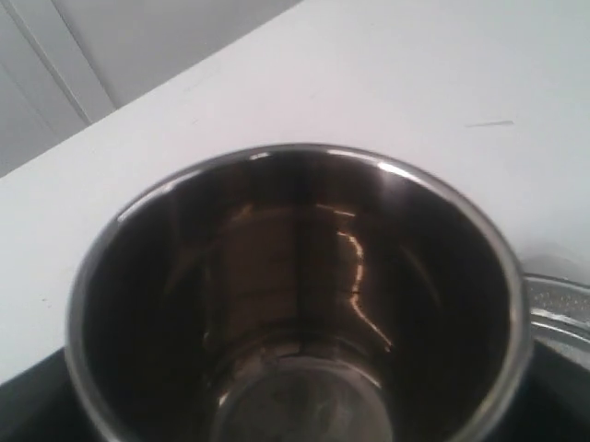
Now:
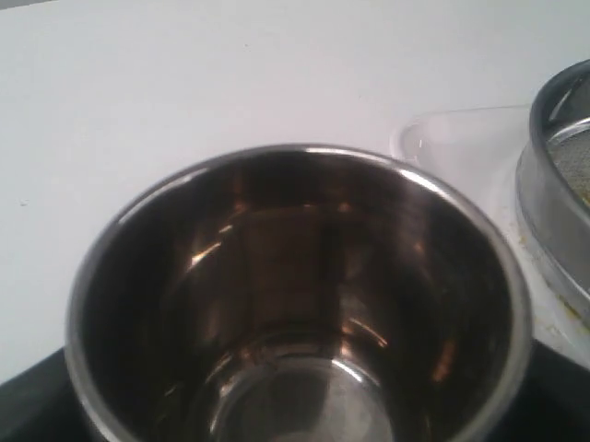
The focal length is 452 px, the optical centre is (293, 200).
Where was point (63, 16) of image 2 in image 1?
out of view
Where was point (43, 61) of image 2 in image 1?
out of view
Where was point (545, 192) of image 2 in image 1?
out of view
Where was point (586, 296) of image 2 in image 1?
out of view
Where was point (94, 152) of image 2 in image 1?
out of view
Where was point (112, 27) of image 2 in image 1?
out of view
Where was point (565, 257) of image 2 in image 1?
out of view
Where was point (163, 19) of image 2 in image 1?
out of view
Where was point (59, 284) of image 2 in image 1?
out of view
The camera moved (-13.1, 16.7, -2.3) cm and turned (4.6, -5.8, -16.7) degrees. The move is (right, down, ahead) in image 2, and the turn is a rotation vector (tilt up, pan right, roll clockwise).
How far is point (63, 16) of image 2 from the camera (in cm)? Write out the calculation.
In image 1: out of view, so can't triangulate
Depth by eye ≈ 42.3 cm
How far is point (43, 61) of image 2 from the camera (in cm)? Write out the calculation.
In image 1: out of view, so can't triangulate
Depth by eye ≈ 36.5 cm
